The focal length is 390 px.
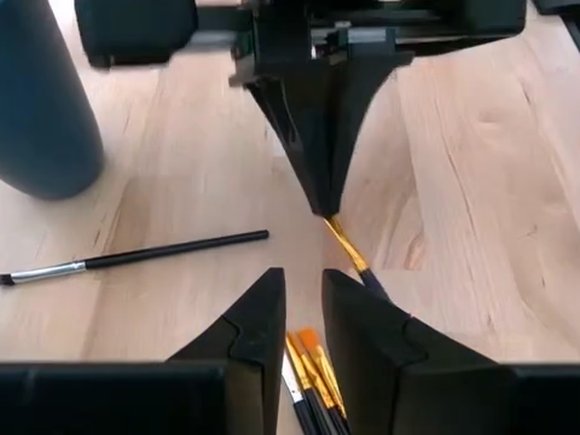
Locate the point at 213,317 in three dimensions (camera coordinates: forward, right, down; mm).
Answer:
(210, -42, 54)

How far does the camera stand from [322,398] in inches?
7.34

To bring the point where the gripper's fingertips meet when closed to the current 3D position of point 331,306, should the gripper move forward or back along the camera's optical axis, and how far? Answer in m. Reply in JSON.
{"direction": "back", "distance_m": 0.018}

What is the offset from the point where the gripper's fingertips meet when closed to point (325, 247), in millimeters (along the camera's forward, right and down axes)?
(125, 17, -2)

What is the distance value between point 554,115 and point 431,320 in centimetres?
19.6

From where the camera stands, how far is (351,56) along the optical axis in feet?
0.541

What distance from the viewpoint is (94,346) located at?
199 mm

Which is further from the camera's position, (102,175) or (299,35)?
(102,175)

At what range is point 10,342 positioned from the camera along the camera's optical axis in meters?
0.198

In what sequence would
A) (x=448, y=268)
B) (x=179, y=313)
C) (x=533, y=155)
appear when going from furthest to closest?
(x=533, y=155)
(x=448, y=268)
(x=179, y=313)

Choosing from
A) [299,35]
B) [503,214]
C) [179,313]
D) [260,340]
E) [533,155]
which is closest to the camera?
[260,340]

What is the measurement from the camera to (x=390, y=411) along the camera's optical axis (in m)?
0.062

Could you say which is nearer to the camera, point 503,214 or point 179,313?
point 179,313

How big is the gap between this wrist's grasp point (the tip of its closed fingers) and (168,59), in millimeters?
99

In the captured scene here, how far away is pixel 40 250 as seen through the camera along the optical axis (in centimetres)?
22.6

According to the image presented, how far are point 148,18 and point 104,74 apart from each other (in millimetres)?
207

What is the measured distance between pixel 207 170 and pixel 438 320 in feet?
0.549

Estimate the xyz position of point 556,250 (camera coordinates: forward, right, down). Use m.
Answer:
(0.240, 0.158, 0.020)

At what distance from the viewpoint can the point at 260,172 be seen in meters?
0.262

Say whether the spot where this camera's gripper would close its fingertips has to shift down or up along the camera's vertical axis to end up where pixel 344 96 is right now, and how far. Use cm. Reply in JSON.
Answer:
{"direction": "up", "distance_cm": 7.4}

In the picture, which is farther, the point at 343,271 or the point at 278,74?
the point at 343,271

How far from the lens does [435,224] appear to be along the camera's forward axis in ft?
0.807

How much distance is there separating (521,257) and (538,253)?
0.011 m

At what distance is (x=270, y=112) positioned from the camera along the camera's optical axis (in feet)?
0.583

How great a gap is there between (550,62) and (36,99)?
0.374 m

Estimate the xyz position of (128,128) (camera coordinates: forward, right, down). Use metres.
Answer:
(0.277, -0.117, -0.064)

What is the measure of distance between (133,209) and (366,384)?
0.683 ft
